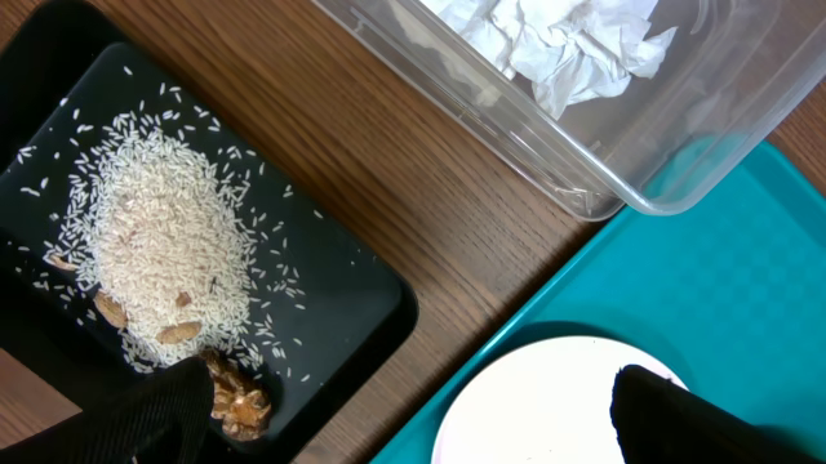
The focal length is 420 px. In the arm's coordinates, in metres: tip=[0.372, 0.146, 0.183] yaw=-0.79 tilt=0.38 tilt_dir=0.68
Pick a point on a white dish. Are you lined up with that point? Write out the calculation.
White dish: at (529, 413)
Going straight down, the gripper lands at: (402, 261)
Error right in the image ≈ 0.090 m
Error up in the image ≈ -0.106 m
Image right, in the arm's axes = (cos(yaw), sin(yaw)) = (cos(-0.79), sin(-0.79)) = (0.704, -0.710)
Image up, in the arm's axes = (-sin(yaw), cos(yaw)) = (0.710, 0.704)
Move = error right · image right + error up · image up = 0.090 · (0.704, -0.710) + (-0.106) · (0.710, 0.704) = (-0.012, -0.139) m
Target = tip + move = (0.372, 0.146) + (-0.012, -0.139) = (0.360, 0.007) m
Distance to move = √((-0.012)² + (-0.139)²) = 0.140 m
Lined up (within 0.02 m)? 0.140 ≥ 0.02, so no
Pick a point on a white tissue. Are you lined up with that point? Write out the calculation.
White tissue: at (572, 43)
Going straight down, the gripper lands at: (402, 261)
Error right in the image ≈ 0.091 m
Error up in the image ≈ 0.128 m
Image right, in the arm's axes = (cos(yaw), sin(yaw)) = (cos(-0.79), sin(-0.79)) = (0.704, -0.710)
Image up, in the arm's axes = (-sin(yaw), cos(yaw)) = (0.710, 0.704)
Move = error right · image right + error up · image up = 0.091 · (0.704, -0.710) + 0.128 · (0.710, 0.704) = (0.155, 0.026) m
Target = tip + move = (0.372, 0.146) + (0.155, 0.026) = (0.527, 0.172) m
Distance to move = √(0.155² + 0.026²) = 0.157 m
Lined up (within 0.02 m)? 0.157 ≥ 0.02, so no
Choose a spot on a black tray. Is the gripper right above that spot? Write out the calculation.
Black tray: at (67, 56)
Going straight down, the gripper lands at: (402, 261)
Error right in the image ≈ -0.203 m
Error up in the image ≈ 0.126 m
Image right, in the arm's axes = (cos(yaw), sin(yaw)) = (cos(-0.79), sin(-0.79)) = (0.704, -0.710)
Image up, in the arm's axes = (-sin(yaw), cos(yaw)) = (0.710, 0.704)
Move = error right · image right + error up · image up = -0.203 · (0.704, -0.710) + 0.126 · (0.710, 0.704) = (-0.053, 0.233) m
Target = tip + move = (0.372, 0.146) + (-0.053, 0.233) = (0.319, 0.379) m
Distance to move = √((-0.053)² + 0.233²) = 0.239 m
Lined up (within 0.02 m)? 0.239 ≥ 0.02, so no
